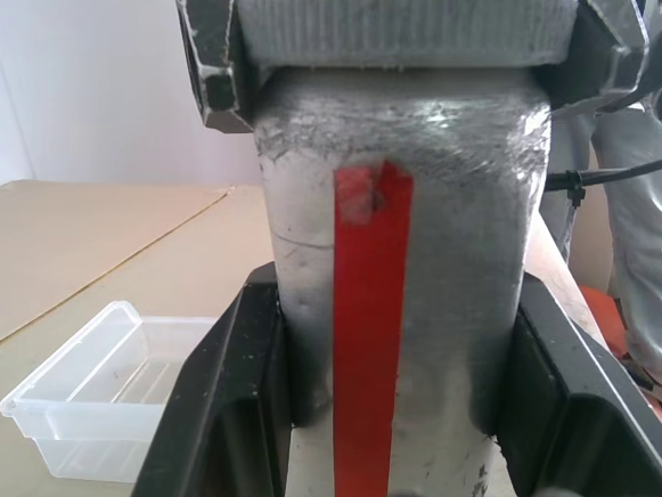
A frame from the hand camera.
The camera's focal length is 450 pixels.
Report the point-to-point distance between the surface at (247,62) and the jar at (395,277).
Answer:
3.5 cm
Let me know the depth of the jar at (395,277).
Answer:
5.9 cm
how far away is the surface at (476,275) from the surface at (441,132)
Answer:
2.0 cm
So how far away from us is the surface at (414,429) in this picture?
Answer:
7.2 cm
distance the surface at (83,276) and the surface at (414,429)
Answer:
43.7 cm
